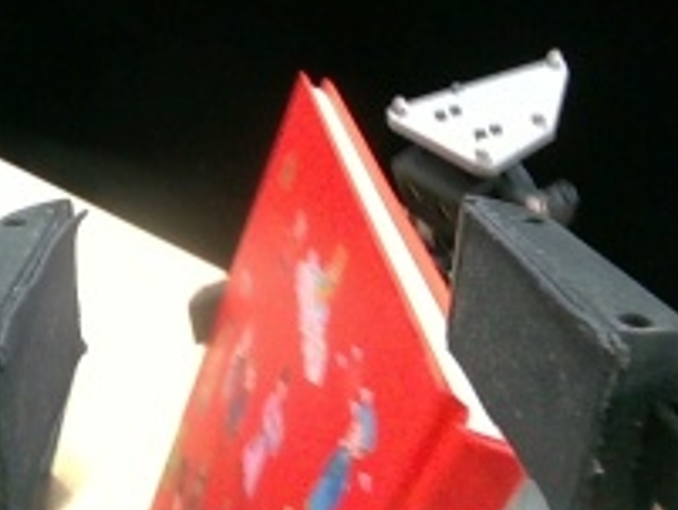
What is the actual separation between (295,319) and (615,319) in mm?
129

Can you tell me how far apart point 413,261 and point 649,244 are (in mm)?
1170

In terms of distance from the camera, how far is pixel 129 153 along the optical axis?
1464mm

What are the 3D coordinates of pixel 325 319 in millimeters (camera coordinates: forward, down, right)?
(177, 15, -4)

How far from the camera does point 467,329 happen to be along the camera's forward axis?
100 mm

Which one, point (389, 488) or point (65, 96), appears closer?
point (389, 488)

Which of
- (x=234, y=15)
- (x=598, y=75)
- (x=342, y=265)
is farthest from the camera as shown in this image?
(x=234, y=15)

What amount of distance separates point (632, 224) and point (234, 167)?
26.74 inches

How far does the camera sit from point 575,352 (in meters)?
0.080

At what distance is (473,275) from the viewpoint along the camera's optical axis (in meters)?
0.098

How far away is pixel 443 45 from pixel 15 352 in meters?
1.209

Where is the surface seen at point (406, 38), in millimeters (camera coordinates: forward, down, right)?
(1226, -356, 107)

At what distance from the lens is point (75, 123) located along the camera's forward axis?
1484mm

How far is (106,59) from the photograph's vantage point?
1.409 metres

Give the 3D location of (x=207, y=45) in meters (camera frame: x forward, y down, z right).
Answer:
(1.337, -0.393, -0.246)

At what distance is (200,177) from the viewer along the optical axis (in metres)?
1.433

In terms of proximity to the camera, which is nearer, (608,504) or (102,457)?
(608,504)

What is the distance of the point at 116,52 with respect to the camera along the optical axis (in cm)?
139.8

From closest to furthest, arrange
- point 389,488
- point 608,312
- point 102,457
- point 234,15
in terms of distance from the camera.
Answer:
point 608,312 → point 389,488 → point 102,457 → point 234,15

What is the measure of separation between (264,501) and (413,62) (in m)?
1.125

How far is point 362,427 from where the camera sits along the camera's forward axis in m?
0.145

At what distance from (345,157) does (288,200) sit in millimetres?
42

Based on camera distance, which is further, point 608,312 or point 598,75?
point 598,75
